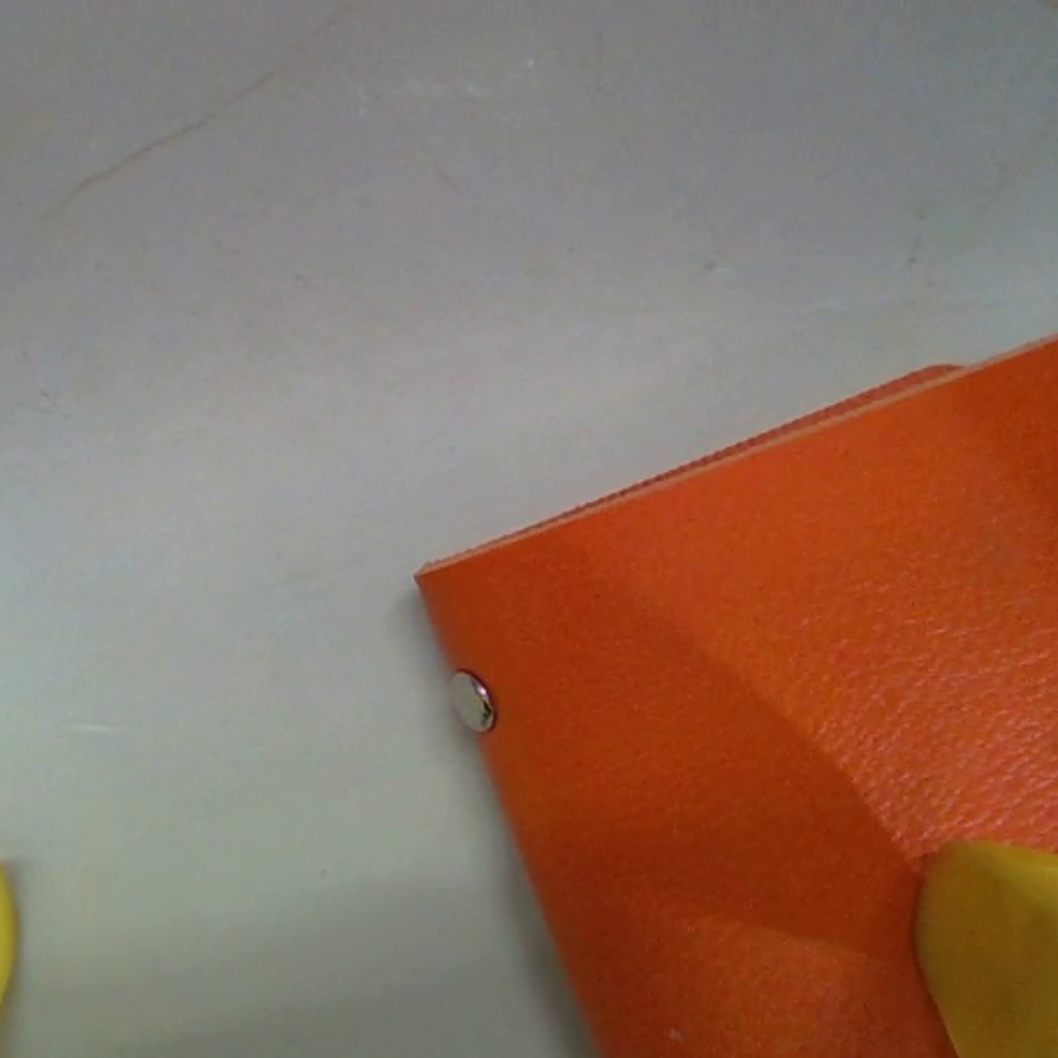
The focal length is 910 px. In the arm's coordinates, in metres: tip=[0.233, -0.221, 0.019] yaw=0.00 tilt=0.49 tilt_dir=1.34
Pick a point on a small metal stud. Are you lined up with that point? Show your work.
Small metal stud: at (471, 695)
Spot straight below the gripper: (457, 876)
Gap right in the picture ≈ 0.000 m
Gap up in the picture ≈ 0.021 m
Picture right, in the arm's axes = (cos(yaw), sin(yaw)) = (cos(0.00), sin(0.00)) = (1.000, 0.000)
Picture up, in the arm's axes = (-sin(yaw), cos(yaw)) = (0.000, 1.000)
Move = gap right × picture right + gap up × picture up = 0.000 × (1.000, 0.000) + 0.021 × (0.000, 1.000) = (0.000, 0.021) m
Goal = tip + move = (0.233, -0.221) + (0.000, 0.021) = (0.233, -0.200) m
Length of the move = √(0.000² + 0.021²) = 0.021 m
Lined up (within 0.02 m)? 0.021 ≥ 0.02, so no
